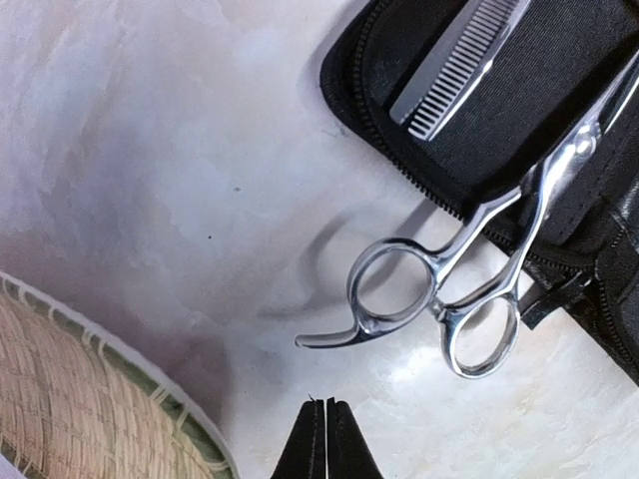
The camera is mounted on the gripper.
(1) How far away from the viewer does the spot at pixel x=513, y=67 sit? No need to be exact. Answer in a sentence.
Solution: The spot at pixel x=513, y=67 lies at roughly 8 cm from the camera.
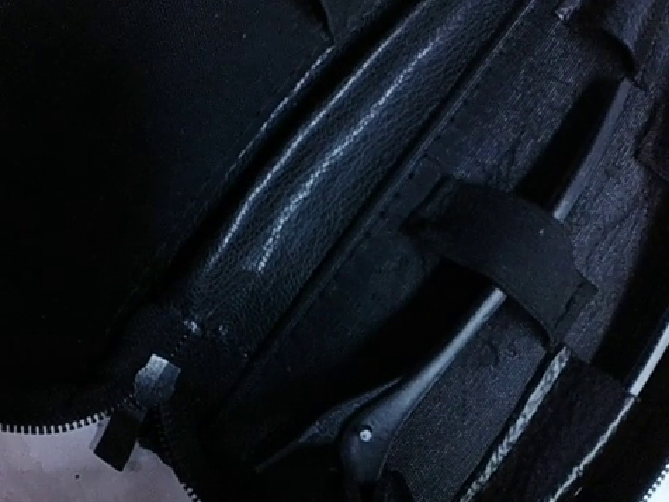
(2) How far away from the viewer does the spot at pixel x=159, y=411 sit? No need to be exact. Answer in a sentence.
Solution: The spot at pixel x=159, y=411 lies at roughly 10 cm from the camera.
